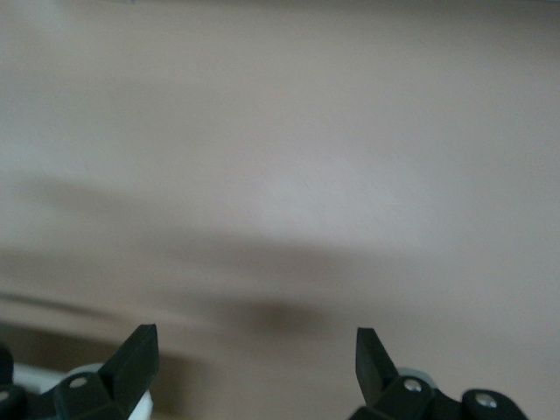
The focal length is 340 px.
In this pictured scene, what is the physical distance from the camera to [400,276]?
1.115ft

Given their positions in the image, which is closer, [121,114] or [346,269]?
[346,269]

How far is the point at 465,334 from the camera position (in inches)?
13.05

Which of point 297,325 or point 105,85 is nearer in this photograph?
point 297,325

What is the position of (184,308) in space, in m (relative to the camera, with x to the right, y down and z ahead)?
(-0.105, 0.104, 0.363)

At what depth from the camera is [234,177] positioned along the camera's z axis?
1.182 feet

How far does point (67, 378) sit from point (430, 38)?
394 mm

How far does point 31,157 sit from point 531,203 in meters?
0.538

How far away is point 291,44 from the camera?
13.99 inches

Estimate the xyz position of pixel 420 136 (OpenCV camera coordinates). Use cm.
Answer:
(13.9, -7.5, 34.0)

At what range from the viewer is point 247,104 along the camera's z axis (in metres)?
0.360

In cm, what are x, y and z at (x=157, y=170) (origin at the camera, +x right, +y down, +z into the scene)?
(-13.7, -4.5, 37.0)

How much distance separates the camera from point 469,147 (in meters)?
0.335

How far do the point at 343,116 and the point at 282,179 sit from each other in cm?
9.1

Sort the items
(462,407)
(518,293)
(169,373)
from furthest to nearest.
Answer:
(169,373), (518,293), (462,407)

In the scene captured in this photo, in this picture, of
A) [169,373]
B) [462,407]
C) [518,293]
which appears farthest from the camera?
[169,373]

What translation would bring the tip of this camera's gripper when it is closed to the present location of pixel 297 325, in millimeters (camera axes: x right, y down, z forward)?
(27, 58, 187)

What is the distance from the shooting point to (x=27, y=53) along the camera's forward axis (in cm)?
38.7

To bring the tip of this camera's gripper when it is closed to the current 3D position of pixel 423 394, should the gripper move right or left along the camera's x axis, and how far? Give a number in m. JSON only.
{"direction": "right", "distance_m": 0.053}

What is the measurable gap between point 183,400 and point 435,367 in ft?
0.868

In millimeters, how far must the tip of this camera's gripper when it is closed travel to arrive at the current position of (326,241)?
195

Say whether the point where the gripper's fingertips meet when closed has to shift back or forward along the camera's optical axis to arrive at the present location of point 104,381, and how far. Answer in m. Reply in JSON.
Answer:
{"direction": "back", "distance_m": 0.051}

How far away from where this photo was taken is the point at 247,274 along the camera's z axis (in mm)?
357

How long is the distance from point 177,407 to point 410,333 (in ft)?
0.850

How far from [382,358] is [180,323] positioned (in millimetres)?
291

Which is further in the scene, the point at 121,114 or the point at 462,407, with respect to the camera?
the point at 121,114

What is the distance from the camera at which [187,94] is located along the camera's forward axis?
367 mm
